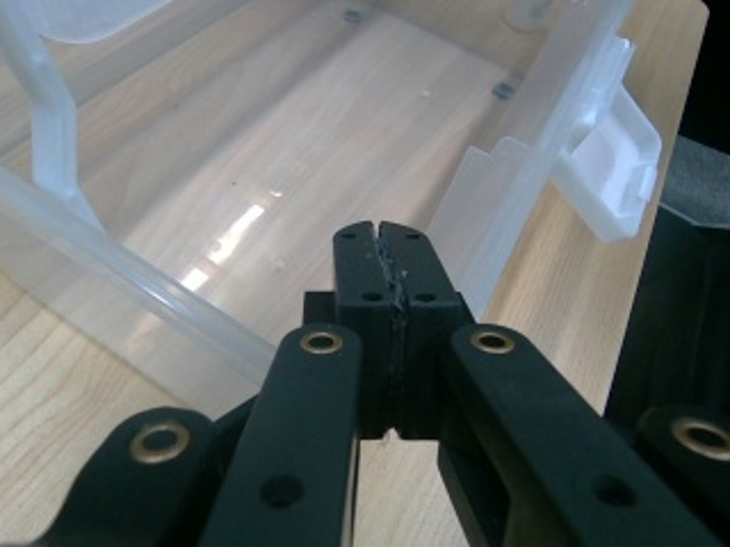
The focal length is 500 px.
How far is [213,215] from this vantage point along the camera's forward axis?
0.773 feet

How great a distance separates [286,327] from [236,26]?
0.22m

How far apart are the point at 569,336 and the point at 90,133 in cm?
26.0

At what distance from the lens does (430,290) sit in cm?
9.1

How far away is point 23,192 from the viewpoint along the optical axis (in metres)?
0.10

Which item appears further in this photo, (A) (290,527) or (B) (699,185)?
(B) (699,185)

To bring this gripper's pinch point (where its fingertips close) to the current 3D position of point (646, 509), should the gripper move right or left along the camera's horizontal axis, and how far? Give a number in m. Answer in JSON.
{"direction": "right", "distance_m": 0.023}

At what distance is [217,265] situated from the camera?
0.22m

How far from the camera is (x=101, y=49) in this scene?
0.931 ft

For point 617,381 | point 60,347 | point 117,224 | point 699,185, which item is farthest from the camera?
point 699,185

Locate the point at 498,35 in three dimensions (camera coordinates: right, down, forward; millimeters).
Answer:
(101, -180, 379)

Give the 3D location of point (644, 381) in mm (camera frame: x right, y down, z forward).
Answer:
(148, 58, 269)

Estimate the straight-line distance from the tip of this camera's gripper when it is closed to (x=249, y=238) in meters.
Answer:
0.14

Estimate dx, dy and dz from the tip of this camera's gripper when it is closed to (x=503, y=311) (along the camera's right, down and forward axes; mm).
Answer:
(62, 10, 126)

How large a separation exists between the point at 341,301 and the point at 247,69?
0.845 ft

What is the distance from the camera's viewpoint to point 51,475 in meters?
0.16

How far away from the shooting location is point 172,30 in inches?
12.04

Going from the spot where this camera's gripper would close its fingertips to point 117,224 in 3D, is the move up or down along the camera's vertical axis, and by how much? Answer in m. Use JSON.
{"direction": "up", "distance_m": 0.030}

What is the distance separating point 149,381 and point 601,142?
206 mm

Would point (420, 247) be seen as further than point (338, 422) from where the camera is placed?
Yes

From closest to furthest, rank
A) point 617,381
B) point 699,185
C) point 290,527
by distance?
point 290,527
point 617,381
point 699,185

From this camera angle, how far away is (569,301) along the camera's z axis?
9.89 inches

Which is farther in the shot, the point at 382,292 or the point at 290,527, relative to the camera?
the point at 382,292

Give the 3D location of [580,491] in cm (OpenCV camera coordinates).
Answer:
(2.2, 2.2, 5.1)

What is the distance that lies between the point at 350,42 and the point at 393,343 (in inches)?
11.78

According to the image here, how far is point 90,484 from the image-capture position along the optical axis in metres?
0.05
